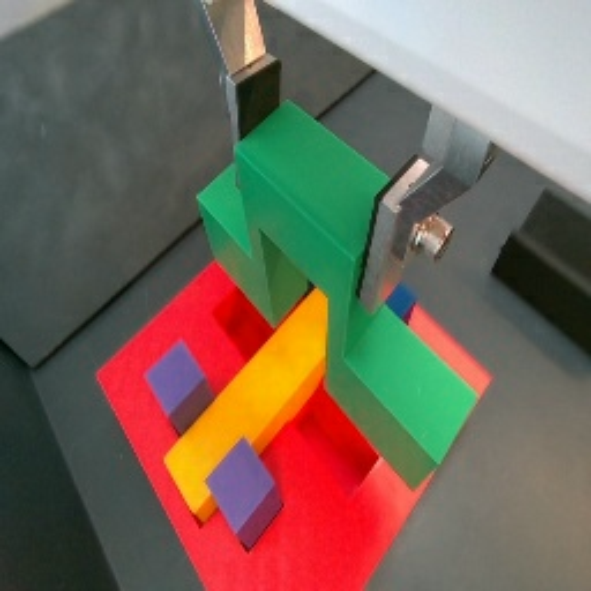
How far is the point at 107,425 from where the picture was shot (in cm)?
33.9

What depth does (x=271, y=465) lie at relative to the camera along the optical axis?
26.5 cm

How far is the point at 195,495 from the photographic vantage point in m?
0.232

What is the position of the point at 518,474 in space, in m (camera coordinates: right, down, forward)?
(0.194, 0.112, 0.302)

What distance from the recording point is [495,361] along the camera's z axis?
13.57 inches

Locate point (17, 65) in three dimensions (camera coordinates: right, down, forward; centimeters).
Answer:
(-25.6, -16.5, 33.9)

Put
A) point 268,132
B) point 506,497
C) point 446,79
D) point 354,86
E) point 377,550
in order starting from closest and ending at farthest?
point 446,79 < point 268,132 < point 377,550 < point 506,497 < point 354,86

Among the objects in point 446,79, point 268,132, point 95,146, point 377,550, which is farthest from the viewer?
point 95,146

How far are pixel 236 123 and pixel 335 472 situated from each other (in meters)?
0.230

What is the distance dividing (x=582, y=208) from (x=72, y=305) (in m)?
0.575

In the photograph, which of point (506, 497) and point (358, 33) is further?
point (506, 497)

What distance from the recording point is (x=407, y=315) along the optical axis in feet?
0.837

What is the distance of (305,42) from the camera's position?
48.2cm

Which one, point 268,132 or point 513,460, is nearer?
point 268,132

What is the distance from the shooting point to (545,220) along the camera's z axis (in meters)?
0.386

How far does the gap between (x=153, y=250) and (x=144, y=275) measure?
24mm

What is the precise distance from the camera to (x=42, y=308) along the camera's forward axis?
36.2 centimetres

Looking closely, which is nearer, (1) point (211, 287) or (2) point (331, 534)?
(2) point (331, 534)

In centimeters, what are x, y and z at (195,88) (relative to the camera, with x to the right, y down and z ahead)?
(-10.8, -18.2, 41.6)

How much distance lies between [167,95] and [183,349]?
0.260 metres

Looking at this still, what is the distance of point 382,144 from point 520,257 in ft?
0.680

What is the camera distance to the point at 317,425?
1.045 feet

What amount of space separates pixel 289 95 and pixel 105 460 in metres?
0.385
